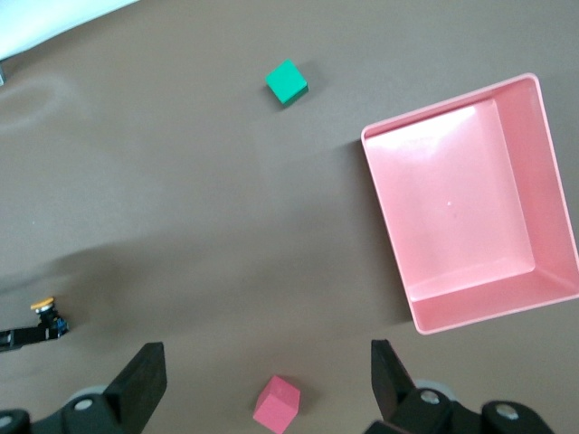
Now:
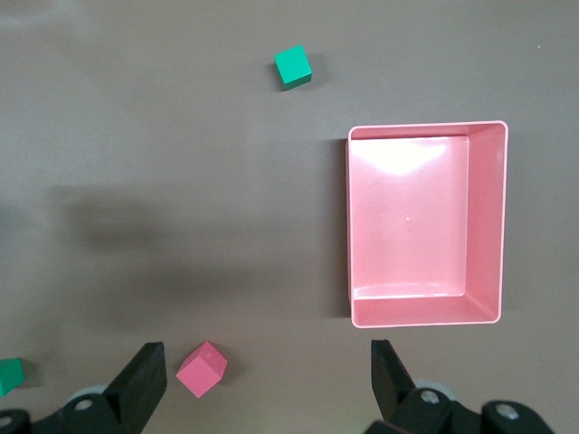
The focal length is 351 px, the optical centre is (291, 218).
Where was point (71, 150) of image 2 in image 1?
[101, 223]
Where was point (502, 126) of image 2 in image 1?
[530, 79]
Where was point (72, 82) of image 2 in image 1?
[87, 160]
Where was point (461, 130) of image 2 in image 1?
[485, 95]
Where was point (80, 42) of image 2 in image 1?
[83, 121]
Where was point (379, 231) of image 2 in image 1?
[422, 224]
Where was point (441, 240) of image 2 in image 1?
[492, 216]
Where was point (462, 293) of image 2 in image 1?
[533, 267]
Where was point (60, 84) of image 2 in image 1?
[76, 165]
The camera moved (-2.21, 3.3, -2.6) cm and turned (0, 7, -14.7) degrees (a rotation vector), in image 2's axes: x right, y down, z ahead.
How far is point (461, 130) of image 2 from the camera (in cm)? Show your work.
In image 1: (485, 95)
Lens distortion: small
With the camera's turn undone = (485, 95) rotated by (0, -7, 14.7) degrees = (455, 147)
Disparity in y = 147 − 130 = 17 px
Pixels from centre = 147 − 218 = -71 px
Depth = (focal length × move down − pixels from centre × move ahead) ÷ disparity = (351 × 3.3 − (-71) × (-2.6)) ÷ 17 = (1158.3 − 184.6) ÷ 17 = 973.7 ÷ 17 = 57.3 cm
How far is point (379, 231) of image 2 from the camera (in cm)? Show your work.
In image 1: (422, 224)
Lens distortion: small
With the camera's turn undone = (422, 224) rotated by (0, -7, 14.7) degrees = (370, 250)
Disparity in y = 250 − 231 = 19 px
Pixels from centre = 250 − 218 = 32 px
Depth = (focal length × move down − pixels from centre × move ahead) ÷ disparity = (351 × 3.3 − 32 × (-2.6)) ÷ 19 = (1158.3 − (-83.2)) ÷ 19 = 1241.5 ÷ 19 = 65.3 cm
